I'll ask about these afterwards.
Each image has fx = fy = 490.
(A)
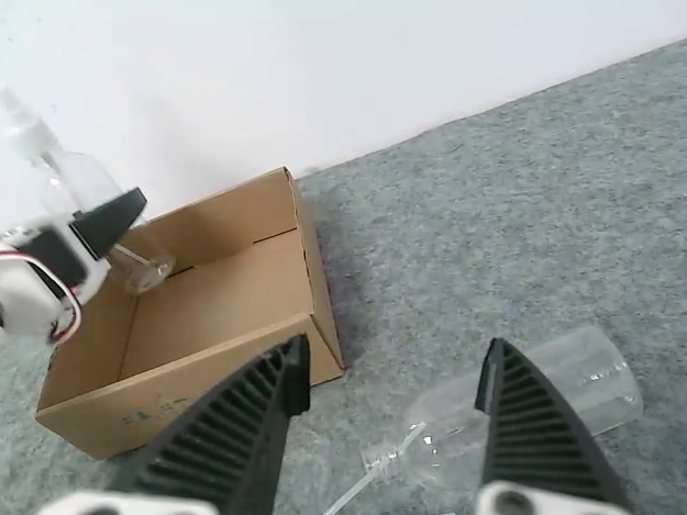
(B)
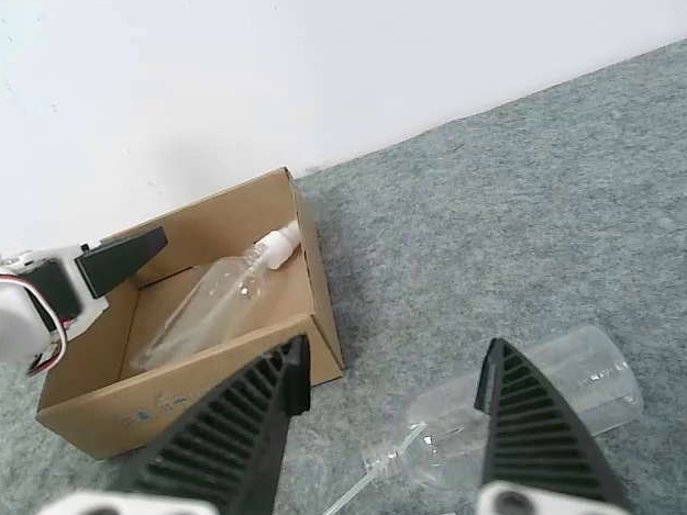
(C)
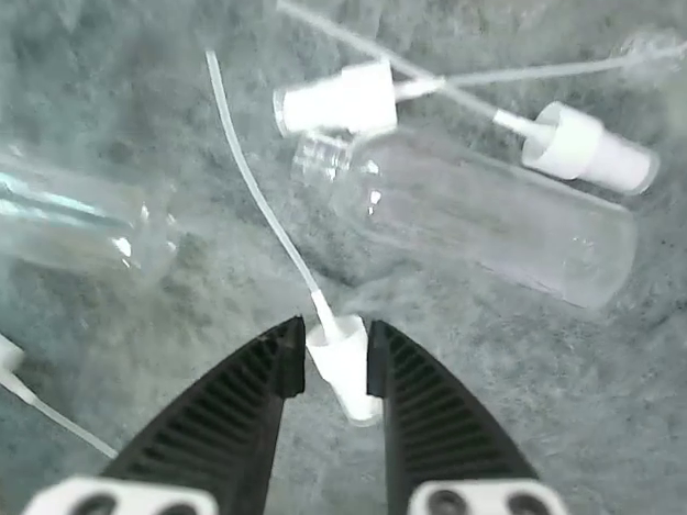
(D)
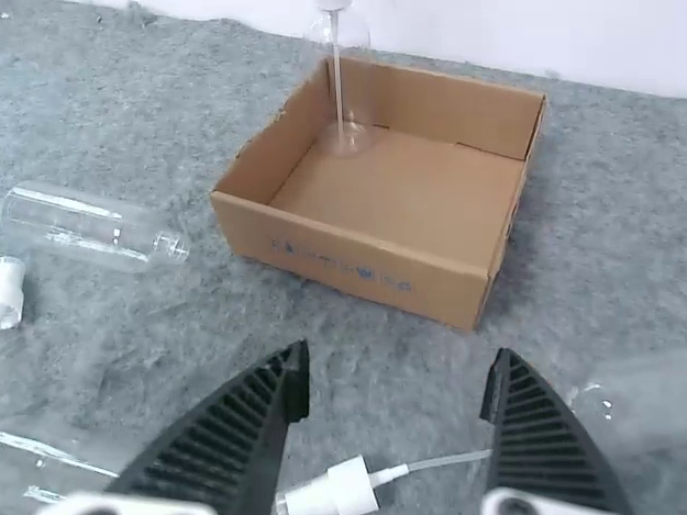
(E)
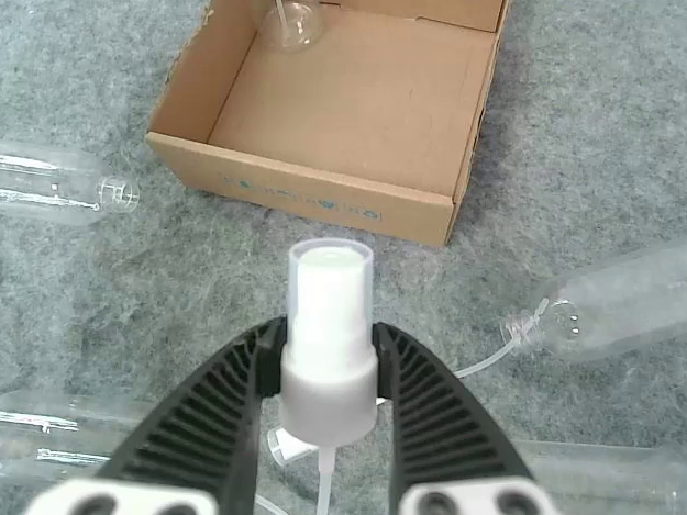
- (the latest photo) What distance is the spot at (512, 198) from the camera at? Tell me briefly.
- Close to 0.269 m.
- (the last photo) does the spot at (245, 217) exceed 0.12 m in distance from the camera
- Yep
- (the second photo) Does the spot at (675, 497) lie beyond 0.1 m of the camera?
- Yep
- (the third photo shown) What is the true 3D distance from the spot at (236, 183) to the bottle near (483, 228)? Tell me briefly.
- ~0.097 m
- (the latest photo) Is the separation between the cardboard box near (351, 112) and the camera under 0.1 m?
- Nope
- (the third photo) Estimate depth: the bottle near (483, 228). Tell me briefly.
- Around 0.190 m.
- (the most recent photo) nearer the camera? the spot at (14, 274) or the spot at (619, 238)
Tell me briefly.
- The spot at (619, 238), I think.
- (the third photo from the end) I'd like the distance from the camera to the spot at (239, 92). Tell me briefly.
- That's 0.185 m.
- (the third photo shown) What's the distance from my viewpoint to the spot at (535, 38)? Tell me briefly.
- Depth: 0.175 m.
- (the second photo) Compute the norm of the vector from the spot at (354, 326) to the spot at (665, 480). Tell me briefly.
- Best guess: 0.208 m.
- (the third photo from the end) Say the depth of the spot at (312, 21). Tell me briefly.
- I'd estimate 0.178 m.
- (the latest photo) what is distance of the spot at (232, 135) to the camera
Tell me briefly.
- About 0.311 m.
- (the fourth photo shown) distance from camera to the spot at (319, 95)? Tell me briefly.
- Depth: 0.411 m.
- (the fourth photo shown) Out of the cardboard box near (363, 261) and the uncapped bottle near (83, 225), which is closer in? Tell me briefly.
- Looks like the cardboard box.
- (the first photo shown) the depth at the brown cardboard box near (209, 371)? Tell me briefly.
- Estimated at 0.292 m.
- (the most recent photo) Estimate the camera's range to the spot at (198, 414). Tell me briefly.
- It's about 0.096 m away.
